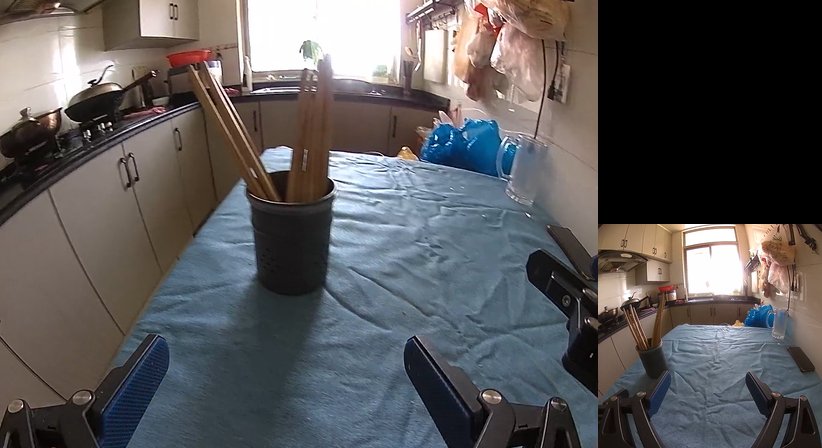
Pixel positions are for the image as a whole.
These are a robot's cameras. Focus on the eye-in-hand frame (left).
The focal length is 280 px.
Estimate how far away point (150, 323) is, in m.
0.24
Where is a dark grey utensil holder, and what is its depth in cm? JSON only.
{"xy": [291, 237], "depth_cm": 23.0}
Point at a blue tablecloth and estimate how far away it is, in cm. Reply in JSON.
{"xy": [381, 271], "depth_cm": 29.8}
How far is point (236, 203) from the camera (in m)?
0.42
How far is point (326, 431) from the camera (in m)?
0.16
